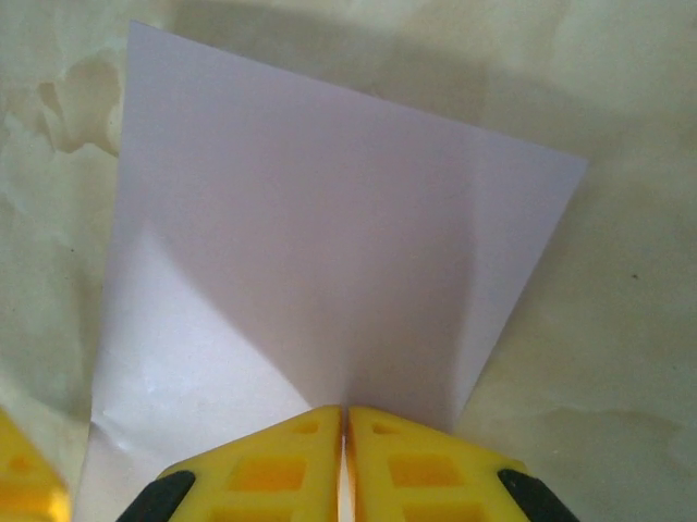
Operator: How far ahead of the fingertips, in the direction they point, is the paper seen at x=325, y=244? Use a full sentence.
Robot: Looking down the gripper's axis, the fingertips are behind the paper seen at x=325, y=244 by 0.6 inches.
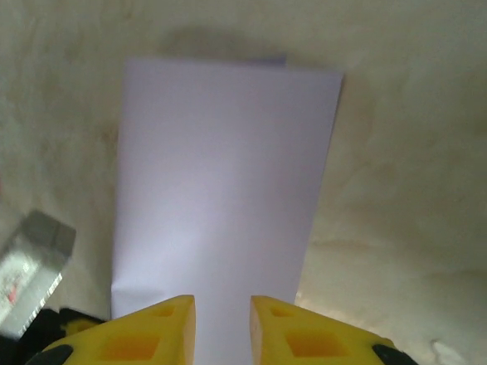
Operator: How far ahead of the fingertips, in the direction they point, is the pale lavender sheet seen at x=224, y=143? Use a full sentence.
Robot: Looking down the gripper's axis, the fingertips are behind the pale lavender sheet seen at x=224, y=143 by 2.2 inches.
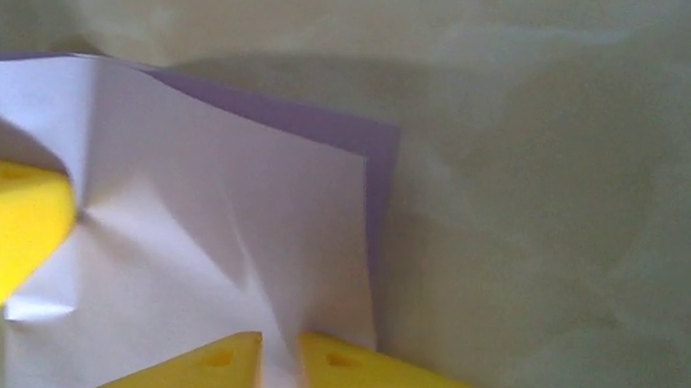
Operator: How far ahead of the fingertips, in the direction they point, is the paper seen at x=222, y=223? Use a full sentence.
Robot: Looking down the gripper's axis, the fingertips are behind the paper seen at x=222, y=223 by 0.6 inches.
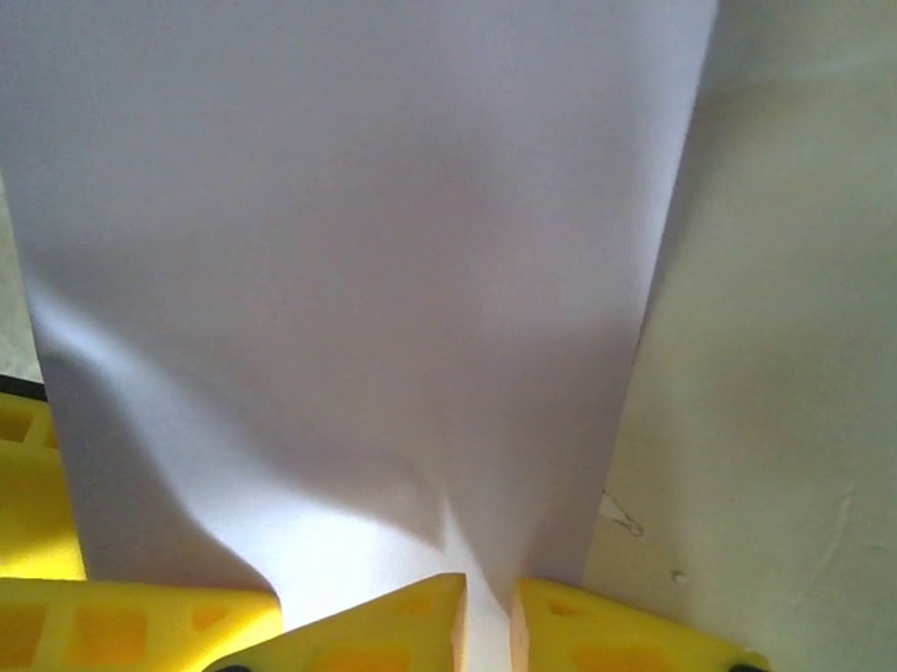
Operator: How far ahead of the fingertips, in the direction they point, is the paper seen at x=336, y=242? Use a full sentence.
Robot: Looking down the gripper's axis, the fingertips are behind the paper seen at x=336, y=242 by 0.9 inches.
